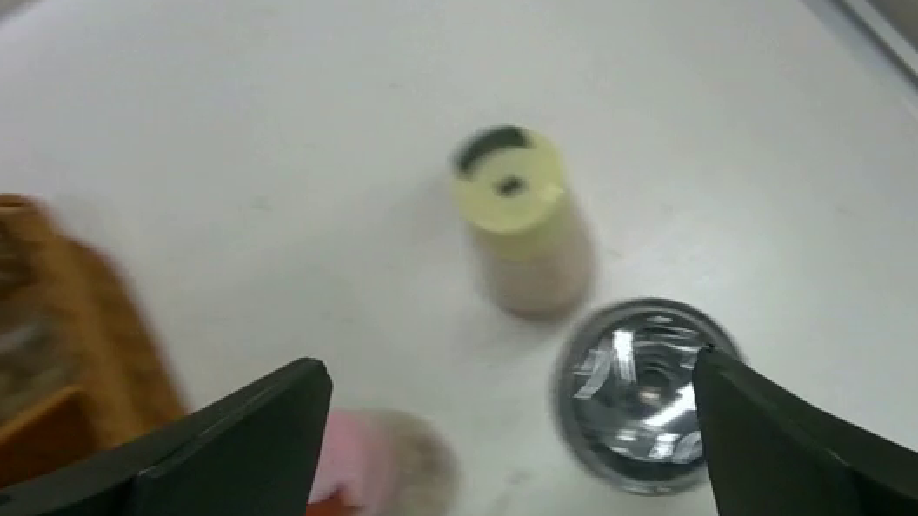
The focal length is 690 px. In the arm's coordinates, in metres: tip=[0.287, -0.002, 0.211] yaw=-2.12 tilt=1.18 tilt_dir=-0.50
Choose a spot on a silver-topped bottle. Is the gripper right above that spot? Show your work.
Silver-topped bottle: at (642, 395)
Going straight down, the gripper lands at: (546, 409)
Gap right in the image ≈ 0.029 m
Gap up in the image ≈ 0.004 m
Image right, in the arm's axes = (cos(yaw), sin(yaw)) = (cos(-2.12), sin(-2.12)) = (-0.522, -0.853)
Image up, in the arm's axes = (-sin(yaw), cos(yaw)) = (0.853, -0.522)
Move = gap right × image right + gap up × image up = 0.029 × (-0.522, -0.853) + 0.004 × (0.853, -0.522) = (-0.012, -0.027) m
Target = tip + move = (0.287, -0.002) + (-0.012, -0.027) = (0.275, -0.029) m
Length of the move = √((-0.012)² + (-0.027)²) = 0.030 m
Lined up (within 0.02 m)? 0.030 ≥ 0.02, so no
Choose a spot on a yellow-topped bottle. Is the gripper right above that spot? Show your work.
Yellow-topped bottle: at (520, 216)
Going straight down, the gripper lands at: (546, 409)
Gap right in the image ≈ -0.012 m
Gap up in the image ≈ 0.078 m
Image right, in the arm's axes = (cos(yaw), sin(yaw)) = (cos(-2.12), sin(-2.12)) = (-0.522, -0.853)
Image up, in the arm's axes = (-sin(yaw), cos(yaw)) = (0.853, -0.522)
Move = gap right × image right + gap up × image up = -0.012 × (-0.522, -0.853) + 0.078 × (0.853, -0.522) = (0.073, -0.030) m
Target = tip + move = (0.287, -0.002) + (0.073, -0.030) = (0.360, -0.032) m
Length of the move = √(0.073² + (-0.030)²) = 0.079 m
Lined up (within 0.02 m)? 0.079 ≥ 0.02, so no
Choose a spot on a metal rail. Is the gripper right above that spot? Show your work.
Metal rail: at (894, 51)
Going straight down, the gripper lands at: (546, 409)
Gap right in the image ≈ 0.190 m
Gap up in the image ≈ 0.213 m
Image right, in the arm's axes = (cos(yaw), sin(yaw)) = (cos(-2.12), sin(-2.12)) = (-0.522, -0.853)
Image up, in the arm's axes = (-sin(yaw), cos(yaw)) = (0.853, -0.522)
Move = gap right × image right + gap up × image up = 0.190 × (-0.522, -0.853) + 0.213 × (0.853, -0.522) = (0.083, -0.273) m
Target = tip + move = (0.287, -0.002) + (0.083, -0.273) = (0.370, -0.275) m
Length of the move = √(0.083² + (-0.273)²) = 0.285 m
Lined up (within 0.02 m)? 0.285 ≥ 0.02, so no
